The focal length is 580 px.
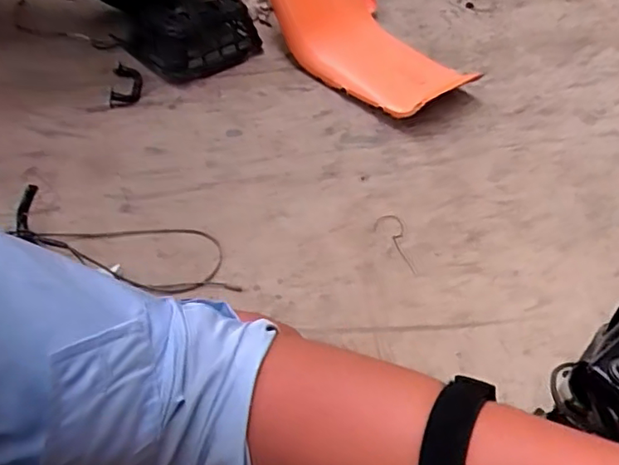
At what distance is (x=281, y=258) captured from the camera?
46.61 inches

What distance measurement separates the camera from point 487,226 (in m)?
1.294

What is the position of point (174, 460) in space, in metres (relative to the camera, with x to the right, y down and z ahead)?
(-0.072, 0.121, 0.311)

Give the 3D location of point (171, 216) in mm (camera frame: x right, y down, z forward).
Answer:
(-289, -34, 1218)

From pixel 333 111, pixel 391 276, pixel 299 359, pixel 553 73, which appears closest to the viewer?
pixel 299 359

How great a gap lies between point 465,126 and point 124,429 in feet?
4.549

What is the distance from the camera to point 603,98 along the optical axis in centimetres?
168.8

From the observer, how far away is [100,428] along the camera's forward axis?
0.863 ft

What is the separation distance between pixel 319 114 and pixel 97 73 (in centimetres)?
59.3

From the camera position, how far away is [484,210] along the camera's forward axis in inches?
52.09

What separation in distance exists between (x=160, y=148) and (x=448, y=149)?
2.292ft

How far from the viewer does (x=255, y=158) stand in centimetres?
136.7

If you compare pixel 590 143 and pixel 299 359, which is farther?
pixel 590 143

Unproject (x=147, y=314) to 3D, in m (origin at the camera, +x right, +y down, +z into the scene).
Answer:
(-0.082, 0.041, 0.295)

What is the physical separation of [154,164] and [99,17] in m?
0.562

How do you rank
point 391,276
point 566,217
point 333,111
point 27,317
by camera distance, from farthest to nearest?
point 333,111
point 566,217
point 391,276
point 27,317

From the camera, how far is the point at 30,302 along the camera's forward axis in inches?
10.58

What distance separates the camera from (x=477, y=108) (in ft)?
5.158

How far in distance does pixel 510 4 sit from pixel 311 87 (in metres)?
0.904

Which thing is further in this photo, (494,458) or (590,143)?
(590,143)

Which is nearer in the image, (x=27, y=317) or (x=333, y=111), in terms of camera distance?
(x=27, y=317)

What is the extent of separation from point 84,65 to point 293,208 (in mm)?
737

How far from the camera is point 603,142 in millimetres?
1559
